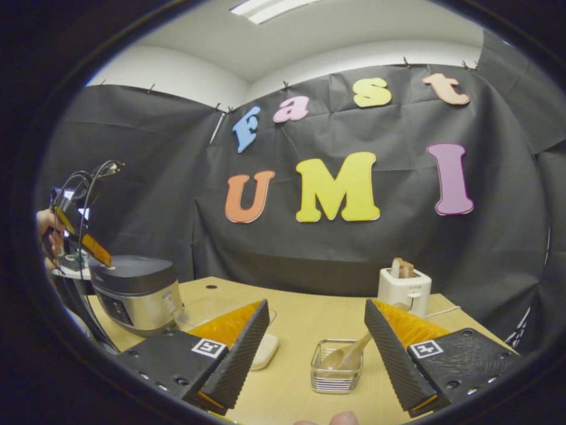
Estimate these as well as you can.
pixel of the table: (306, 313)
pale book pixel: pale book not found
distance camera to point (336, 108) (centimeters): 84.4
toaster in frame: true
